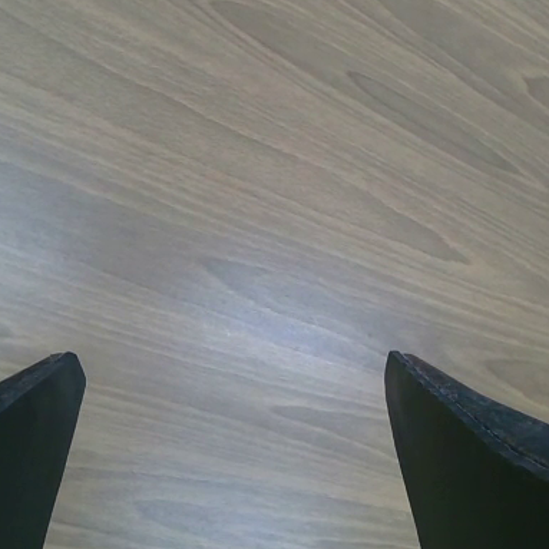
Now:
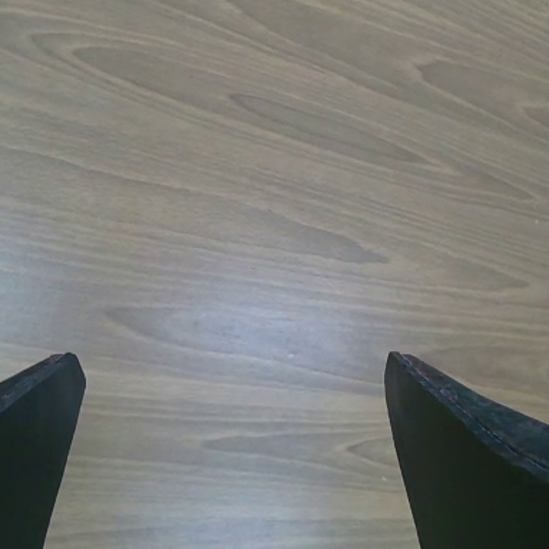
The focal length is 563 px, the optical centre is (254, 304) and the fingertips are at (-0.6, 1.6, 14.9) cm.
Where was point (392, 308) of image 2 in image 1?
[466, 310]
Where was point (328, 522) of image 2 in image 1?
[376, 508]
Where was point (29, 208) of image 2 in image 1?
[146, 145]
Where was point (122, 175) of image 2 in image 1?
[237, 130]
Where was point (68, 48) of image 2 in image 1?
out of view
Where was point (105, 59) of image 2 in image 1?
[238, 14]
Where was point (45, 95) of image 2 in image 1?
[177, 38]
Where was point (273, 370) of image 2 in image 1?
[348, 348]
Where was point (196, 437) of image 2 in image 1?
[266, 400]
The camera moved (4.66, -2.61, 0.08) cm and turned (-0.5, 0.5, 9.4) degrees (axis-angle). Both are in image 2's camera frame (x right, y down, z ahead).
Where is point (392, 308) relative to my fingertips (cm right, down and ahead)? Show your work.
Match in image 1: (466, 310)
Lens distortion: small
With the camera's turn undone = (466, 310) rotated by (0.5, -0.5, -9.4) degrees = (458, 271)
Disparity in x = 458 - 392 = 66 px
Pixels from centre = 458 - 254 = 204 px
Depth = (focal length · move right - pixels from centre · move ahead) / disparity = (563 · 4.66 - 204 · 0.08) / 66 = (2623.58 - 16.32) / 66 = 2607.26 / 66 = 39.5 cm
Right of the camera = (x - centre x) · depth / focal length = (392 - 254) · 39.5 / 563 = 9.7 cm
Down from the camera = (y - centre y) · depth / focal length = (308 - 304) · 39.5 / 563 = 0.3 cm
Offset = (right, down, depth) - fingertips = (9.7, 0.3, 39.5) - (-0.6, 1.6, 14.9) = (10.3, -1.3, 24.6) cm
Between the fingers? no
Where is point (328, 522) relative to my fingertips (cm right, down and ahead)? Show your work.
Match in image 1: (376, 508)
Lens distortion: small
With the camera's turn undone = (376, 508) rotated by (0.5, -0.5, -9.4) degrees = (402, 480)
Disparity in x = 402 - 328 = 74 px
Pixels from centre = 402 - 254 = 148 px
Depth = (focal length · move right - pixels from centre · move ahead) / disparity = (563 · 4.66 - 148 · 0.08) / 74 = (2623.58 - 11.84) / 74 = 2611.74 / 74 = 35.3 cm
Right of the camera = (x - centre x) · depth / focal length = (328 - 254) · 35.3 / 563 = 4.6 cm
Down from the camera = (y - centre y) · depth / focal length = (522 - 304) · 35.3 / 563 = 13.7 cm
Offset = (right, down, depth) - fingertips = (4.6, 13.7, 35.3) - (-0.6, 1.6, 14.9) = (5.2, 12.1, 20.4) cm
Between the fingers? no
